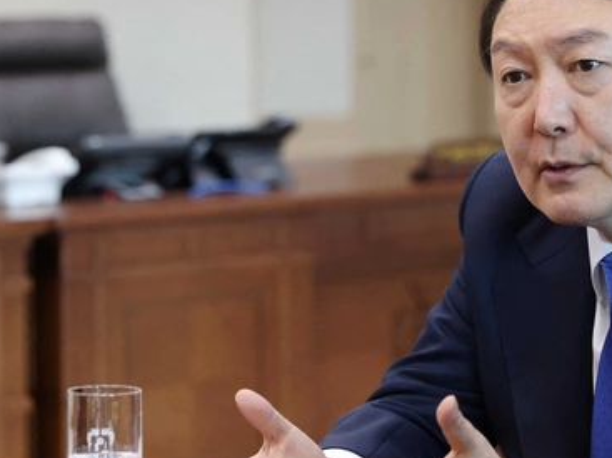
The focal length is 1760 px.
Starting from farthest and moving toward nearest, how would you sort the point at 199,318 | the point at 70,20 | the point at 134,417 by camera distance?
the point at 70,20, the point at 199,318, the point at 134,417

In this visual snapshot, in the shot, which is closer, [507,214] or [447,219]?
[507,214]

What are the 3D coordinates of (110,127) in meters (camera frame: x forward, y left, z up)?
(5.37, 0.60, 0.31)

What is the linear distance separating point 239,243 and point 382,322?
0.66 meters

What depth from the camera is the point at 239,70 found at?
842cm

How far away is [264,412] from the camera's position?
163 centimetres

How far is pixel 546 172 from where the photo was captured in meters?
1.73

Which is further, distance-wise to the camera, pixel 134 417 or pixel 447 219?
pixel 447 219

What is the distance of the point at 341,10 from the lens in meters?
8.78

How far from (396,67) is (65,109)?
411 cm

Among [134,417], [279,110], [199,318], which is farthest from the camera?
[279,110]

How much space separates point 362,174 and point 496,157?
10.9ft

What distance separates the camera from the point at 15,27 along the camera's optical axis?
5.28 metres

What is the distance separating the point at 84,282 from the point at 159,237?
9.8 inches

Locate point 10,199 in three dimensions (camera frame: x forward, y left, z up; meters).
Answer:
(4.25, 0.72, 0.07)

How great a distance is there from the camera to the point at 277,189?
4764 millimetres

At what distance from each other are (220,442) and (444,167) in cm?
116

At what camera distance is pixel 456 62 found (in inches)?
370

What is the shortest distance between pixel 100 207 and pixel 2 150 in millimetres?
372

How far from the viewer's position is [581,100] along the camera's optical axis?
66.7 inches

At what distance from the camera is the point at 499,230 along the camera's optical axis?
190cm

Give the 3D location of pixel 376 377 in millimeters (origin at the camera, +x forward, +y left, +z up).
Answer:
(4942, -194, -412)

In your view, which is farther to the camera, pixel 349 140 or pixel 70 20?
pixel 349 140
